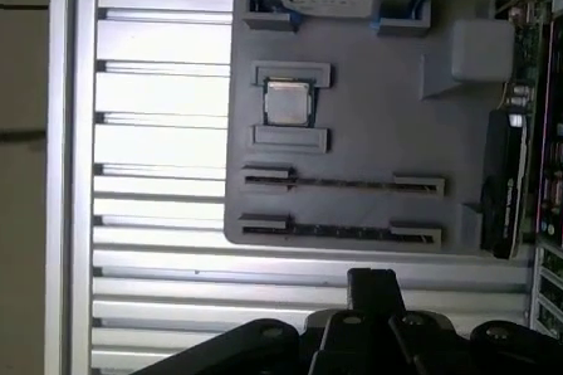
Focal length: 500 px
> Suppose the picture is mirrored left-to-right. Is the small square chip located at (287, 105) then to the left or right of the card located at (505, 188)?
right
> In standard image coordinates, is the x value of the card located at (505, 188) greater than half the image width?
yes
